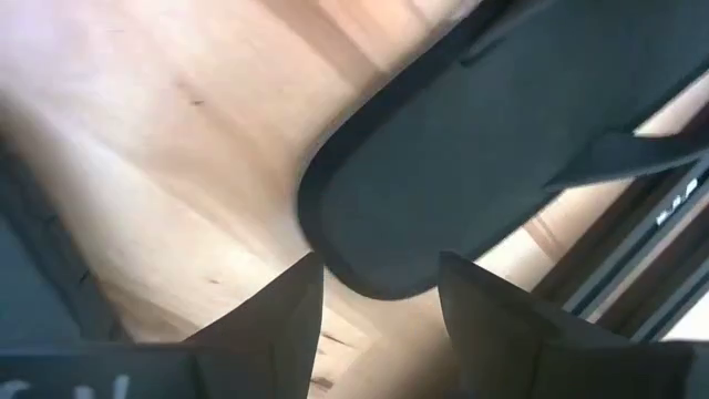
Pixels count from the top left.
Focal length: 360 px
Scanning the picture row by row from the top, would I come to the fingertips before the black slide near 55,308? Yes.
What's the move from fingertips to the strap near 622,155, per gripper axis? 11.5 centimetres to the right, 1.8 centimetres up and 6.6 centimetres forward to get there.
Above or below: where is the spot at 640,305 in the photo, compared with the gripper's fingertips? In the photo, the spot at 640,305 is below the gripper's fingertips.
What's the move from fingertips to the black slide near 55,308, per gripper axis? 11.6 centimetres to the left, 2.4 centimetres down and 0.8 centimetres forward to get there.
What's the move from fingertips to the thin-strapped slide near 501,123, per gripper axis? 5.5 centimetres to the right, 3.3 centimetres up and 6.3 centimetres forward to get there.
